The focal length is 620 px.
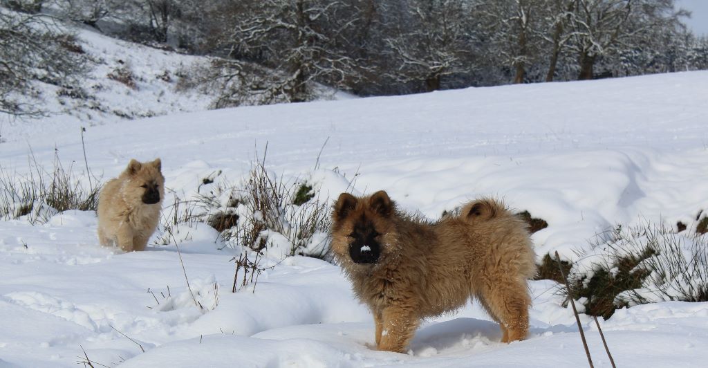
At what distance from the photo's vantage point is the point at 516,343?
3838 mm

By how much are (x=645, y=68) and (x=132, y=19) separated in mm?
36387

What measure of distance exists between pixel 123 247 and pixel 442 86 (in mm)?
41968

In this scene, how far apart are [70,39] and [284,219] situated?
70.6 feet

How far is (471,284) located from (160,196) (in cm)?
457

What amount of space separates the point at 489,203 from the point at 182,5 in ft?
143

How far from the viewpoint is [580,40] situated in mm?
39312

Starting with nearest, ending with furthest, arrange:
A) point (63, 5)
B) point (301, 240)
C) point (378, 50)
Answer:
point (301, 240) < point (63, 5) < point (378, 50)

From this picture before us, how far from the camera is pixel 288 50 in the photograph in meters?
36.0

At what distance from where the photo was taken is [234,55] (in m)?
38.7

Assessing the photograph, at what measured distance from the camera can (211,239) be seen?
817cm

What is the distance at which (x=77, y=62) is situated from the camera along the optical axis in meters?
23.4

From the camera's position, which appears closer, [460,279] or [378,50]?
[460,279]

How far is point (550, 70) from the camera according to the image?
39.2 metres

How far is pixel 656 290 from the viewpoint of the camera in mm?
5590

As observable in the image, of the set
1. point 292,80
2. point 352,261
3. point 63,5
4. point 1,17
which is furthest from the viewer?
point 292,80

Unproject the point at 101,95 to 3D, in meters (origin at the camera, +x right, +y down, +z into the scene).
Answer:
(-12.79, -4.47, 31.44)

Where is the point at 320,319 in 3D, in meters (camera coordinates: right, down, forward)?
(-0.29, 1.15, 5.27)

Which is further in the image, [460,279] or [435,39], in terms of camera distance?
[435,39]

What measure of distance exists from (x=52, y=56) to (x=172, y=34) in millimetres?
24808

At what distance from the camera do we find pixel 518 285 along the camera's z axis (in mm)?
4379

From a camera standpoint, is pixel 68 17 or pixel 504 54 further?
pixel 504 54

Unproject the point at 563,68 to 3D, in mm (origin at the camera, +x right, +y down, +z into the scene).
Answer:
(15467, -8485, 45656)
